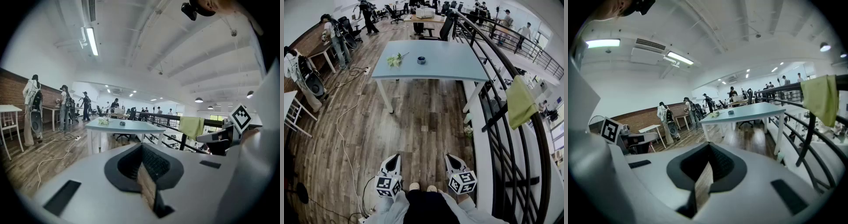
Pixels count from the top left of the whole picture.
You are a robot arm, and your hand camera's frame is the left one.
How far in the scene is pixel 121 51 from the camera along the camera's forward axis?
7.303 ft

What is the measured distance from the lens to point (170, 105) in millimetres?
5412

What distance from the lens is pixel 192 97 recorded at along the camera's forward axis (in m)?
5.255

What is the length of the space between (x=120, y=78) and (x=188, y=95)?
18.337ft

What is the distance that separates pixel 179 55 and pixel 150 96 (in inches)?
152.91

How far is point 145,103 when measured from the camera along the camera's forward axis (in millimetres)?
6118

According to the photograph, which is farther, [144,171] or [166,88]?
[166,88]

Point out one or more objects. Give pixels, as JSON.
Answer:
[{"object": "ceiling lights", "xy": [92, 41]}]

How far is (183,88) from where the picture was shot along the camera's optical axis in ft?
15.493

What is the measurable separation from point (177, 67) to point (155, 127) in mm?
3837

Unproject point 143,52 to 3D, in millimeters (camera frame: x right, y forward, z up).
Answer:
(130, 2379, 2616)

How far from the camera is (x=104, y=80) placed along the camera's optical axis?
2891mm

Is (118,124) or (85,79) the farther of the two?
(85,79)

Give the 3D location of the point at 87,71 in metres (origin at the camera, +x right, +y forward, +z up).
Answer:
(-2.723, 2.542, 2.041)

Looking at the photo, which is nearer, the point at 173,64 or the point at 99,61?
the point at 99,61

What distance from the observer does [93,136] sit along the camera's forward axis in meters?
1.759

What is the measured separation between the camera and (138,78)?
3.478 meters

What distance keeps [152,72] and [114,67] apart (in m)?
2.229
